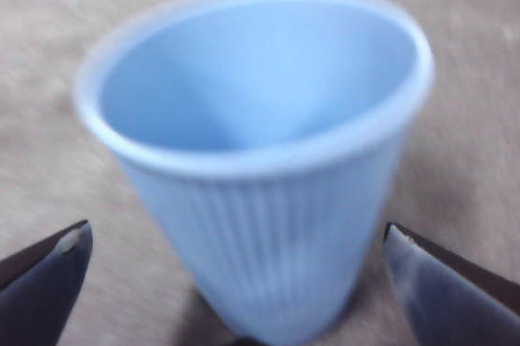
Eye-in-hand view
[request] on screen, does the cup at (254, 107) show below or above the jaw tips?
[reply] above
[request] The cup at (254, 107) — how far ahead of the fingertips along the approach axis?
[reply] 3.2 centimetres
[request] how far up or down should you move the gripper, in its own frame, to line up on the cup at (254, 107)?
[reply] up 3.2 centimetres
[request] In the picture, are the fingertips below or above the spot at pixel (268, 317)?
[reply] above
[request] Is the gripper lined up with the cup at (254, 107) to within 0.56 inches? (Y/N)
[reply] N
